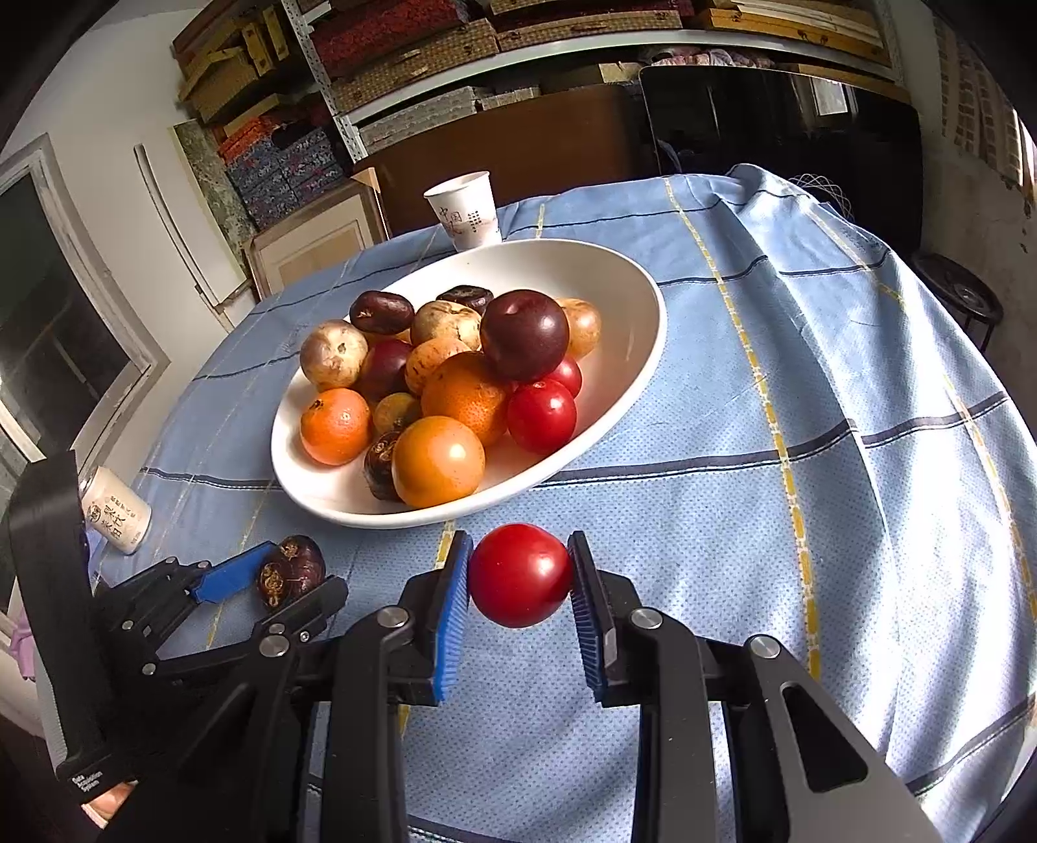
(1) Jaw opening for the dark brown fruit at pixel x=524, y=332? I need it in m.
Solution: about 0.037 meters
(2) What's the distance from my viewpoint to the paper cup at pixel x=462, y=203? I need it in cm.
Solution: about 35.2 centimeters
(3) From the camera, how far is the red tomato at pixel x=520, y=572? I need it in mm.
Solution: about 104 millimeters
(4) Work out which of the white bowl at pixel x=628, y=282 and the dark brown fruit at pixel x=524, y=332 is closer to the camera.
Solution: the dark brown fruit
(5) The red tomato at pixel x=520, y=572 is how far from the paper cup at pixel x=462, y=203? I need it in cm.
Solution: about 37.8 centimeters
